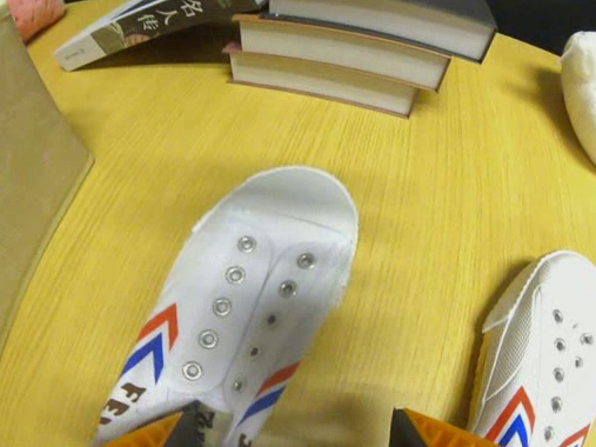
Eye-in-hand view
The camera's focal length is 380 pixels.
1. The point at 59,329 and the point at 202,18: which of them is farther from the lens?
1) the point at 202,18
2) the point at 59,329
1
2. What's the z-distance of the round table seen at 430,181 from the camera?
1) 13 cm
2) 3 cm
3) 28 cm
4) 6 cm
3
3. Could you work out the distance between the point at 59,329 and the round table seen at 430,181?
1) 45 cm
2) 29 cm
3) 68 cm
2
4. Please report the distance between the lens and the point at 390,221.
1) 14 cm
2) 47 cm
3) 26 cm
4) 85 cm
3
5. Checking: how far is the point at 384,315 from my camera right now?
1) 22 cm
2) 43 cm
1
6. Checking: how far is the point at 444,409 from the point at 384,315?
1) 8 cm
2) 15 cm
1
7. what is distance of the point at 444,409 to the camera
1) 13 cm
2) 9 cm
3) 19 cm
3
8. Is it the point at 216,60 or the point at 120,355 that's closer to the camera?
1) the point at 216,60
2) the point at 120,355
2
